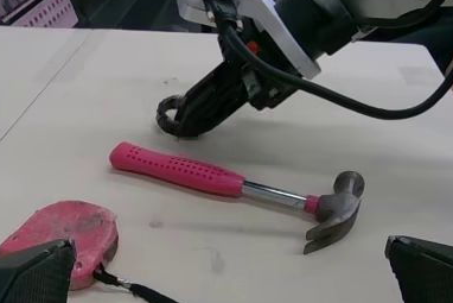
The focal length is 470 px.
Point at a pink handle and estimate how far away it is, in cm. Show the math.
Pixel: (199, 176)
Edges: (111, 153), (241, 187)
Size in pixels = sqrt((241 - 111)^2 + (187 - 153)^2) = 134 px
Physical size: about 10.3 cm
Distance from the camera = focal length * physical size / size in pixels = 470 * 10.3 / 134 = 36.1 cm
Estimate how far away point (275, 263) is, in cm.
28.1
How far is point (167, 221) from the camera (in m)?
0.313
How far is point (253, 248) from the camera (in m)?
0.292
